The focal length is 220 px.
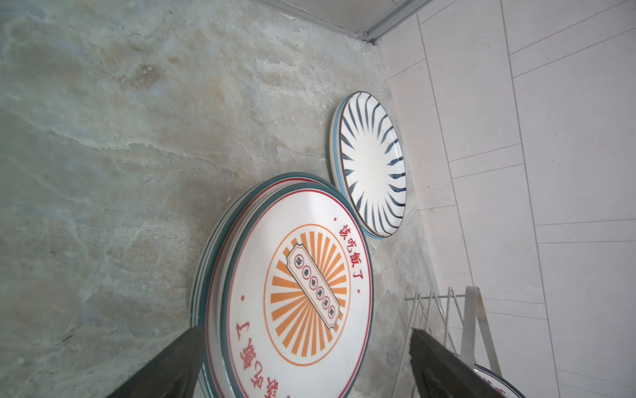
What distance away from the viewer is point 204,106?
17.9cm

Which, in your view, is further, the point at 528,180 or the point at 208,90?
the point at 528,180

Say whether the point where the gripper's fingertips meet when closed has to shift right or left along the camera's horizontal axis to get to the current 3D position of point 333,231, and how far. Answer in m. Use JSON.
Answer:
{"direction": "right", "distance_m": 0.028}

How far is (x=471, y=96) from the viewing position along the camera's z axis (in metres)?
0.445

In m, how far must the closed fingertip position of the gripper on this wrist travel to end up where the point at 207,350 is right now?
0.068

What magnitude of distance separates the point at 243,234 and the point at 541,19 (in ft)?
1.860

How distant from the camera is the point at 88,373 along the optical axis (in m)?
0.117

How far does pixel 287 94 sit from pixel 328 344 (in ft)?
0.818

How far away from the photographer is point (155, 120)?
0.153 metres

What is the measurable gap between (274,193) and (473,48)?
50.7 cm

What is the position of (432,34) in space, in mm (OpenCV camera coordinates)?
(255, -336, 449)

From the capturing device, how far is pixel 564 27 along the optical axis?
13.88 inches

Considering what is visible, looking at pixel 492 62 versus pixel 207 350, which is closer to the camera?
pixel 207 350

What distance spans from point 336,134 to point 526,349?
69.0 cm

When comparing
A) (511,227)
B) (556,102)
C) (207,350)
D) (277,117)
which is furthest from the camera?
(511,227)

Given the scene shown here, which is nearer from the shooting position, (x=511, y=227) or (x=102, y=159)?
(x=102, y=159)

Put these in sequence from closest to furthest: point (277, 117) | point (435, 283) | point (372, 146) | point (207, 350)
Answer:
point (207, 350) < point (277, 117) < point (372, 146) < point (435, 283)

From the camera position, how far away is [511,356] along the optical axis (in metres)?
0.562

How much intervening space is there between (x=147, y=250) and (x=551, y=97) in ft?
2.015

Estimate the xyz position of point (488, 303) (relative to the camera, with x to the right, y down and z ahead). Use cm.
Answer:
(45.5, 21.2, 55.5)

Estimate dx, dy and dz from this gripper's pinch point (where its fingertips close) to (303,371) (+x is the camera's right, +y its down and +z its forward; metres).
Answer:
(-0.002, 0.074, 0.092)

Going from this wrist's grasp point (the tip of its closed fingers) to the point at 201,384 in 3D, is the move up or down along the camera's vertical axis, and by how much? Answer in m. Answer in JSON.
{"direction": "down", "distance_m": 0.047}

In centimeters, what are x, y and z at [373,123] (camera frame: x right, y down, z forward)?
(10.7, -13.4, 35.8)

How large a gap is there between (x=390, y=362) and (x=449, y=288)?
35.4cm

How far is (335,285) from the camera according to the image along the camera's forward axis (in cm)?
23.1

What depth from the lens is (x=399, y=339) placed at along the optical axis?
1.243 ft

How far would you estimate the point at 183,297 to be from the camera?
15.4 cm
